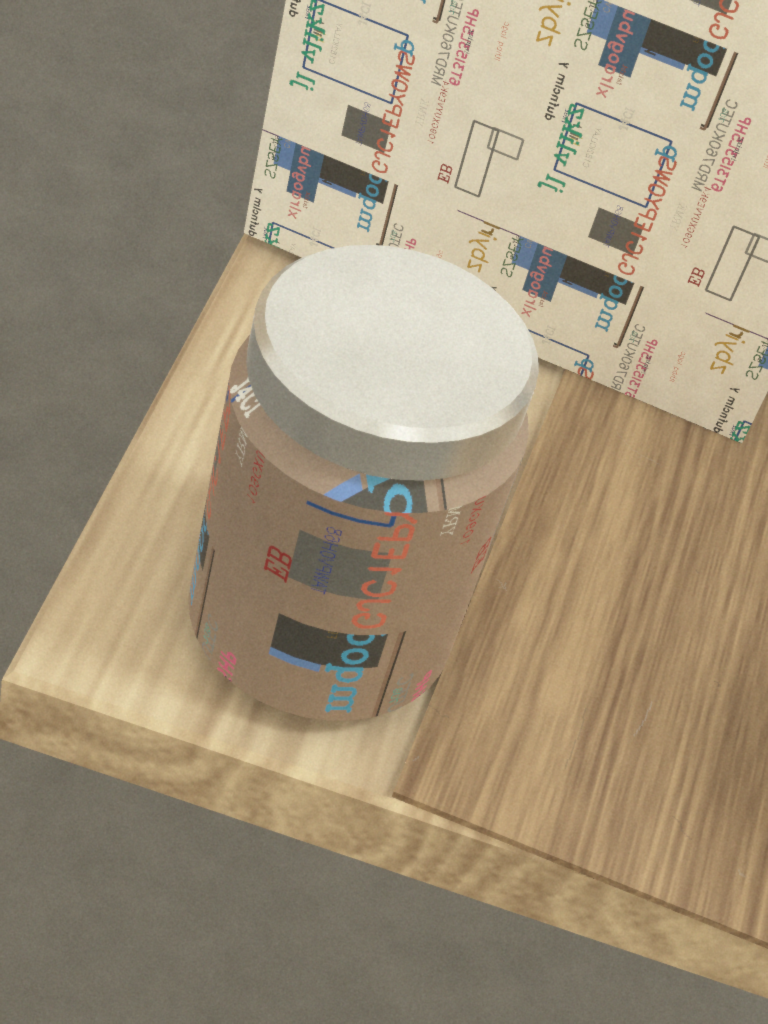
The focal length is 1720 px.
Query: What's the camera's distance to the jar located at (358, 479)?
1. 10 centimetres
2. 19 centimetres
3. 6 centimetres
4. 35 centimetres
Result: 4.
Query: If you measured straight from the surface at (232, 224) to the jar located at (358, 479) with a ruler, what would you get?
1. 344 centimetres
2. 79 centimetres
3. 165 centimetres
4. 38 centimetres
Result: 3.
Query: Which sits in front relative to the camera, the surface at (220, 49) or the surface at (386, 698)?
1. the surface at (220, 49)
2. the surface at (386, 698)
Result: 2.
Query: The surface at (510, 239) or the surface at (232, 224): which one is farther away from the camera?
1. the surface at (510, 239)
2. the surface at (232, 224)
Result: 2.
